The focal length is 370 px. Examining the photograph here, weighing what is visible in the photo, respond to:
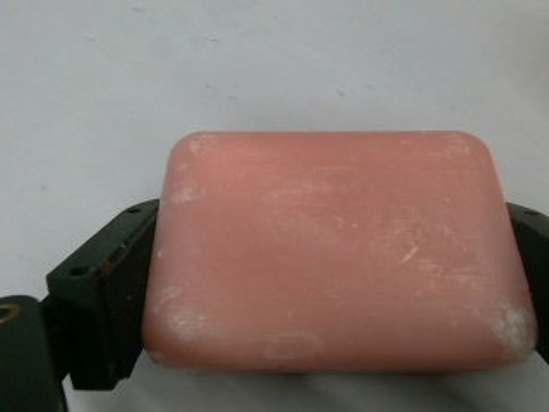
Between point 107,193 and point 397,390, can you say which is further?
point 107,193

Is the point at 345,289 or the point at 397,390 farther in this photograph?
the point at 397,390

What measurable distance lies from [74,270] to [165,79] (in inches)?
3.58

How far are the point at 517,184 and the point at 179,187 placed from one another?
0.330 ft

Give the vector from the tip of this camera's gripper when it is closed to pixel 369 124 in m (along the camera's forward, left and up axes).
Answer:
(0.012, -0.017, 0.034)

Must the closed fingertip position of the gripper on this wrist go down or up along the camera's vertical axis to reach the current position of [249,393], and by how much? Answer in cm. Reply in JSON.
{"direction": "down", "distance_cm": 4.0}

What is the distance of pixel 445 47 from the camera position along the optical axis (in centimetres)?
13.7

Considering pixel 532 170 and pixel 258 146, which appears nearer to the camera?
pixel 258 146

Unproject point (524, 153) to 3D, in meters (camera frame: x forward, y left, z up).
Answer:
(0.116, -0.081, 0.017)

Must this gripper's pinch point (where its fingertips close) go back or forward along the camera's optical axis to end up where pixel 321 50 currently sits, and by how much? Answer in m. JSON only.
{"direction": "forward", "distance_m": 0.027}

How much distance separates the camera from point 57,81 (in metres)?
0.138

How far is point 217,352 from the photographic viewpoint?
6.5cm

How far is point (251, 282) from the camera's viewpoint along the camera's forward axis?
6.8 cm

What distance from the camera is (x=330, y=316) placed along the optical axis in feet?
0.211

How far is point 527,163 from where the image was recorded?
114 millimetres

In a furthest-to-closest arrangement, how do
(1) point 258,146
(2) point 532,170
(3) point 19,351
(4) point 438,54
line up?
1. (4) point 438,54
2. (2) point 532,170
3. (1) point 258,146
4. (3) point 19,351

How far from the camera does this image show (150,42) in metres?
0.145

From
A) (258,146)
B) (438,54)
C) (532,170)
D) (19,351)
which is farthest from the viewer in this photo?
(438,54)

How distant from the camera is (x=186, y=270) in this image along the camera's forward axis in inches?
2.76

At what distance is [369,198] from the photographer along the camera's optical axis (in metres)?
0.074

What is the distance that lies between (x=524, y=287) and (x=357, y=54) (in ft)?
0.335

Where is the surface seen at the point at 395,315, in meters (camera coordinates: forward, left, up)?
(0.064, -0.021, -0.019)

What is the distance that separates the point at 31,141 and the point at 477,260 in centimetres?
13.6

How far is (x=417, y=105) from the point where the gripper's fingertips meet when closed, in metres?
0.055

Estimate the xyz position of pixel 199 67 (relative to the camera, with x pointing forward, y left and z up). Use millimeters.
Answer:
(138, 27, 51)
